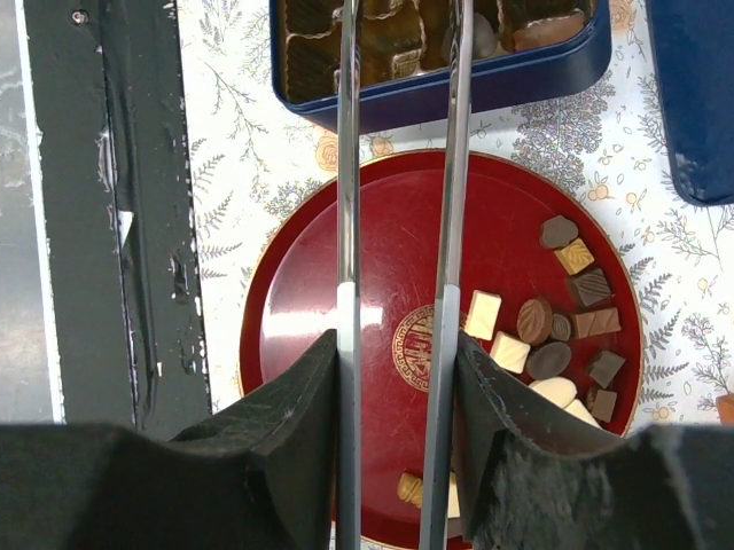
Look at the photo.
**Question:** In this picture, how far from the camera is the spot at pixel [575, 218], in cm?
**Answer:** 36.3 centimetres

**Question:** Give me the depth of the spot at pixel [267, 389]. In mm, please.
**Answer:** 99 millimetres

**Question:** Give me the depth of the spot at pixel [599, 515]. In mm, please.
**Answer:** 44 millimetres

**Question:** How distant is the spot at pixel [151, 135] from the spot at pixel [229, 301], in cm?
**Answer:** 14.8 centimetres

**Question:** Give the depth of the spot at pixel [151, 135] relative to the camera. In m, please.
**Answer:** 0.410 metres

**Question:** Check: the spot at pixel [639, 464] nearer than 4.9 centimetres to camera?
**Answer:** Yes

